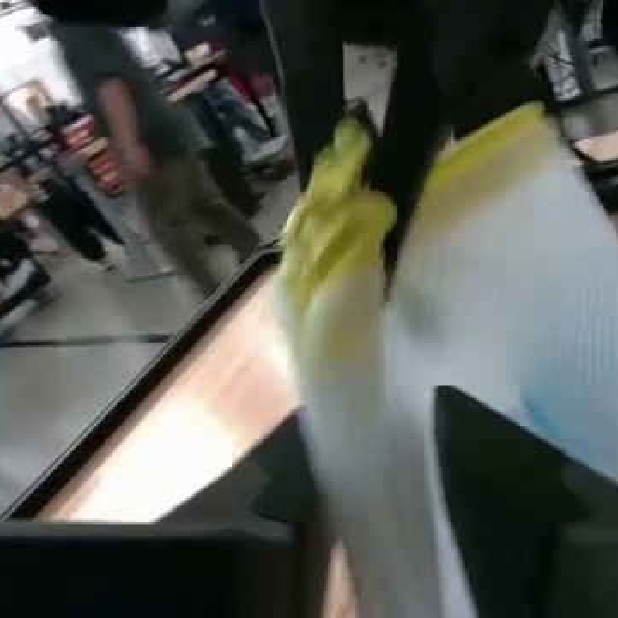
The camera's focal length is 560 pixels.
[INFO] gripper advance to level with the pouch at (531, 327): 3 cm
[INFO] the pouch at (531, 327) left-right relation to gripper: right
